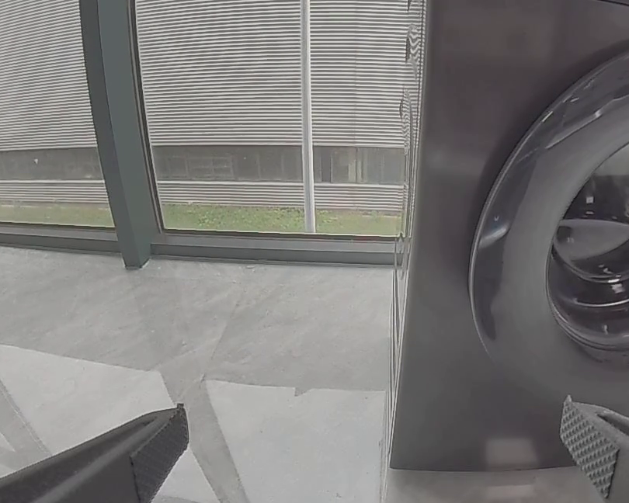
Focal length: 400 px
3D dist point x=549, y=129 to point x=12, y=147 (meters) = 1.68
straight-line distance point x=476, y=237 to point x=93, y=189 (meters) = 1.35
straight-line distance point x=523, y=101 to point x=98, y=265 (meters) = 1.35
measured depth of point x=549, y=129 (meters) = 0.33
point x=476, y=237-to-point x=12, y=147 depth gap (meters) = 0.92
distance from camera to point x=290, y=277 (meters) = 1.20
point x=523, y=101 distance to camera (meters) = 0.32
depth to point x=93, y=189 (meters) = 1.33
